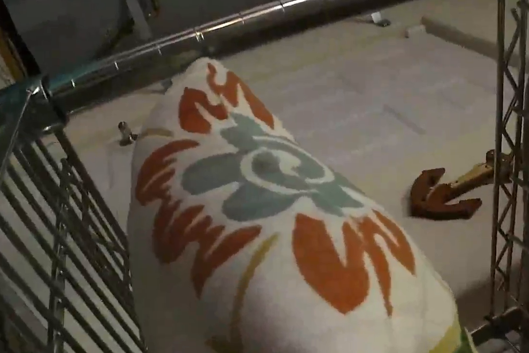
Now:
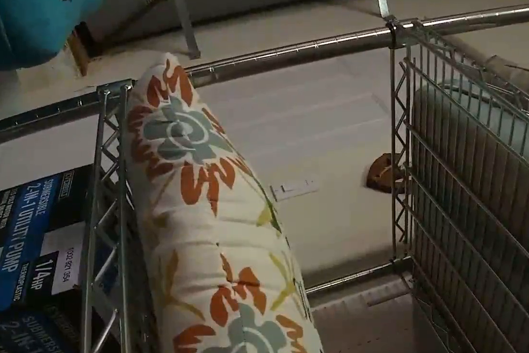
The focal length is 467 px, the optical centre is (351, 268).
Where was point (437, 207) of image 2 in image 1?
out of view
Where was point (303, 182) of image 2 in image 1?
hidden
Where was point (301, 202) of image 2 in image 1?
hidden
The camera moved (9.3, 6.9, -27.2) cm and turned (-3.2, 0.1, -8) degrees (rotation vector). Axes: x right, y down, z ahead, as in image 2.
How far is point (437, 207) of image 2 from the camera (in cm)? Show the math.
Match in image 1: out of view, so can't triangulate
Estimated depth: about 66.5 cm
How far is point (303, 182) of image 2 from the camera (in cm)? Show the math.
Match in image 1: hidden, so can't triangulate
Estimated depth: about 120.8 cm
